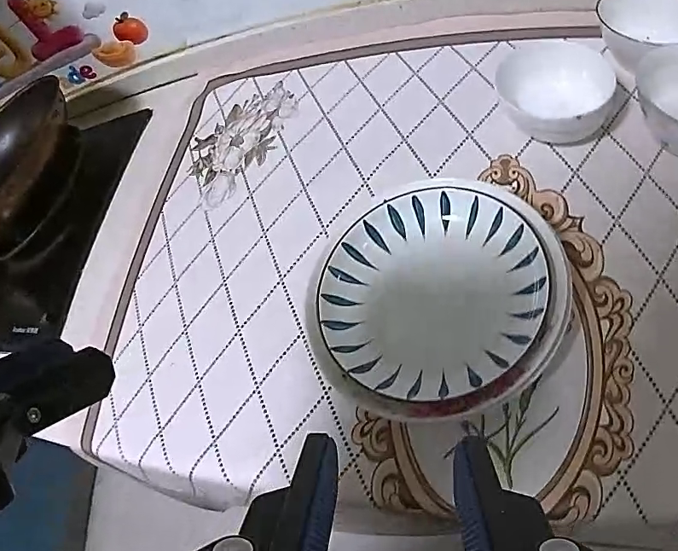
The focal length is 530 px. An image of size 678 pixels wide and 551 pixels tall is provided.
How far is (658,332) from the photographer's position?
0.340 m

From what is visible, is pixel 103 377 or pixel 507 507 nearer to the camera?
pixel 507 507

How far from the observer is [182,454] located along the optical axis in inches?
17.48

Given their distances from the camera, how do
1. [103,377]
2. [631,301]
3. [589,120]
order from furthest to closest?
[589,120] > [631,301] > [103,377]

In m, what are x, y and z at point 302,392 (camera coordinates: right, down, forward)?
(-0.031, 0.097, 0.429)

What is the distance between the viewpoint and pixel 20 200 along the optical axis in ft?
1.893

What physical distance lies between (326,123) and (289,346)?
0.264m

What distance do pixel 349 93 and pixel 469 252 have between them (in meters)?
0.282

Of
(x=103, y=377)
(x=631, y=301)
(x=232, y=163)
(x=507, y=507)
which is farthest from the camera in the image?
(x=232, y=163)

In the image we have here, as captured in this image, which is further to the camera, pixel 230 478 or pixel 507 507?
pixel 230 478

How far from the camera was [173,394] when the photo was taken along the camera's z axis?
0.479 meters

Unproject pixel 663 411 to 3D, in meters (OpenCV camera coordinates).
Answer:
(0.229, 0.094, 0.313)

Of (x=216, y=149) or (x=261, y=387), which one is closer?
(x=261, y=387)

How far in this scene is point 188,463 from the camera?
17.22 inches

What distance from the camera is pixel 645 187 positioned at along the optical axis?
399 mm

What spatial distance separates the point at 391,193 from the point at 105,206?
0.435 metres

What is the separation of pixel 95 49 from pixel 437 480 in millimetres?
789

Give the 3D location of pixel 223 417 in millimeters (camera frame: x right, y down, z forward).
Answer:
(-104, 124, 446)

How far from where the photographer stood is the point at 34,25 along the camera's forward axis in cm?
67.5

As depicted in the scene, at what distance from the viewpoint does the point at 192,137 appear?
66.4 centimetres

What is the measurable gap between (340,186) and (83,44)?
0.546 meters

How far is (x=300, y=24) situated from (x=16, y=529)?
1.342 meters

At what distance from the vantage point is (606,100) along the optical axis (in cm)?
41.4
